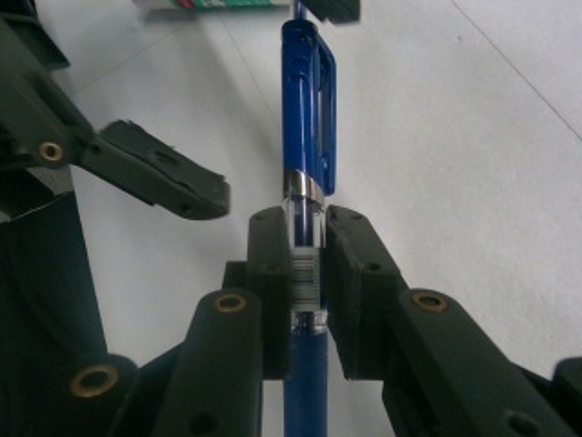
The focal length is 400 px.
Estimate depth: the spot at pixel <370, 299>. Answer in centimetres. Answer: It's 7.4 cm away.
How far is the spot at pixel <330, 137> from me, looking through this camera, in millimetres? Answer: I'd estimate 100 mm.
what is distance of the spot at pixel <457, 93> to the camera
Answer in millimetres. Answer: The camera is 160 mm from the spot at pixel <457, 93>.
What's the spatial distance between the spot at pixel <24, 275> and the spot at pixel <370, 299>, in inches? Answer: About 11.9 in apart.
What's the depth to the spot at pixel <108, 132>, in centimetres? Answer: Maybe 9.9 cm.
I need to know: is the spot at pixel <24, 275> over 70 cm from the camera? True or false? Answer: false
